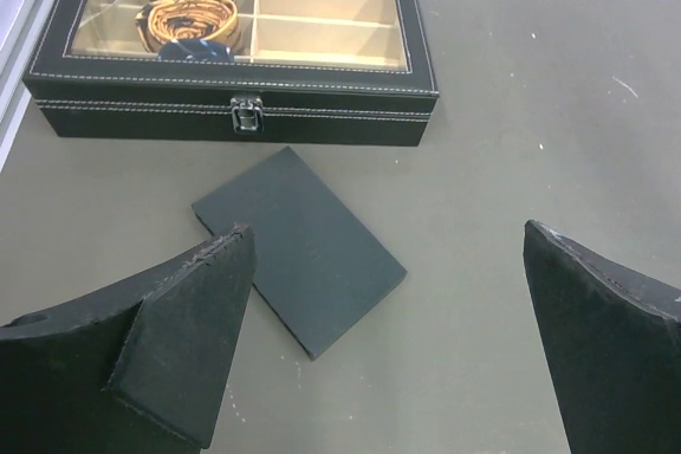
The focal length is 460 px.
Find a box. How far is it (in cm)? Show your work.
Pixel: (195, 28)
Edge pixels: (49, 20), (422, 30)
Span in pixels = √((422 - 49)² + (30 - 20)²) = 373 px
Real span ≈ 33.2 cm
Depth = focal length × real span / span in pixels = 460 × 33.2 / 373 = 40.9 cm
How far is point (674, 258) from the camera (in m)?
0.462
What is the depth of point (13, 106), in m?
0.447
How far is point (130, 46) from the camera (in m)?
0.412
